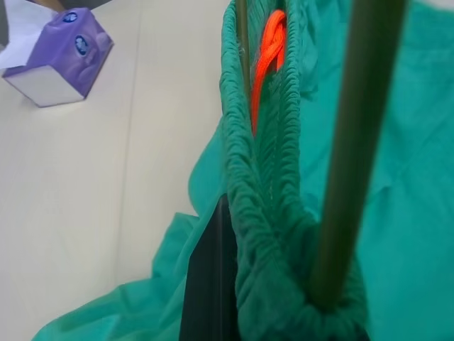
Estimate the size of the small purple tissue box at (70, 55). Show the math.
Physical span ≈ 14.5 cm
Opposite edges: (32, 100), (98, 23)
Apparent span = √((98 - 32)² + (100 - 23)²) = 101 px
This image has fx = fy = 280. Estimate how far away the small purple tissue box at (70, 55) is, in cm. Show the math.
Distance from the camera = focal length · physical span / apparent span = 280 · 14.5 / 101 = 40.2 cm
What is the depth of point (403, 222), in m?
0.168
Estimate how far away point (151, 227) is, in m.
0.221
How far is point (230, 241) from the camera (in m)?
0.068
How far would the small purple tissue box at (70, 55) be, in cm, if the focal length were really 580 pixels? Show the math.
Distance from the camera = focal length · physical span / apparent span = 580 · 14.5 / 101 = 83.3 cm
